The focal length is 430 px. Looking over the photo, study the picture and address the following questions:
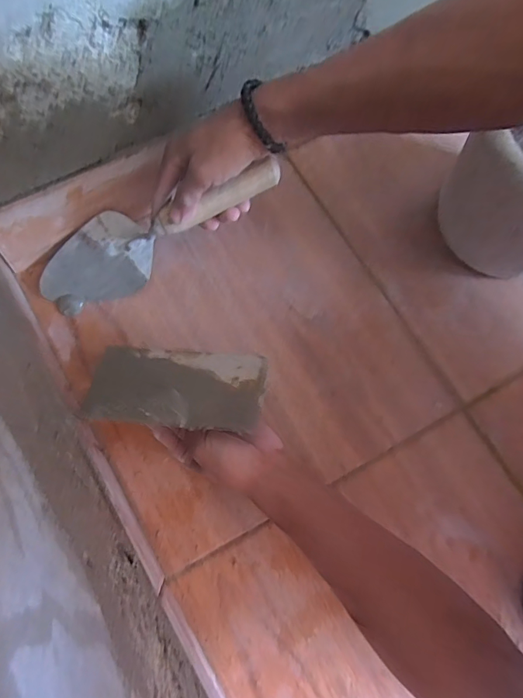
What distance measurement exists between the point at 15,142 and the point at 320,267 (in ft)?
1.123

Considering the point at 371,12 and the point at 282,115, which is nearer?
the point at 282,115

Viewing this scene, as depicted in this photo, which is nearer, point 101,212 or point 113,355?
point 113,355

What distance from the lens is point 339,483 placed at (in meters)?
0.459

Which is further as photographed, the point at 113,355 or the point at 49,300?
the point at 49,300

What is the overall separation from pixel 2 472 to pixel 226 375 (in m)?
0.268

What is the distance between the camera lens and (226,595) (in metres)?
0.392

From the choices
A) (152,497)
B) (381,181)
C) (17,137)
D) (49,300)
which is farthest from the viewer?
(381,181)

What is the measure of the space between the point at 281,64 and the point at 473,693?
0.565m

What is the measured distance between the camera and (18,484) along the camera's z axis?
137 mm

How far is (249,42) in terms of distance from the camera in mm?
442

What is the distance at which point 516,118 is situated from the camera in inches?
13.67

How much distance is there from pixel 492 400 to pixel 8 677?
0.543 metres

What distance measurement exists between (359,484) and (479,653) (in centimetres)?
18.6

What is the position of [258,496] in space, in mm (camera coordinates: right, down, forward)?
(-4, 130, 357)

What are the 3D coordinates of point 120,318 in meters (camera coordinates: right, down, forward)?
(-0.165, -0.030, 0.483)

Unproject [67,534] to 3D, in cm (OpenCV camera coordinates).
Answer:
(-8.1, 7.8, 15.9)

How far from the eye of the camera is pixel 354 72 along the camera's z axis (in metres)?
0.353

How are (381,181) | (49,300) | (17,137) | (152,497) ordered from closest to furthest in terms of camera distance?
(17,137), (152,497), (49,300), (381,181)

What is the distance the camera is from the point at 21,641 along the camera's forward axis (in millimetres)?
83

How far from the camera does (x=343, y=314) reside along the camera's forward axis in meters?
0.531

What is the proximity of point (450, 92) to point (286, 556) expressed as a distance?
15.55 inches

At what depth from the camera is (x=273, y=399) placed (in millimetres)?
477
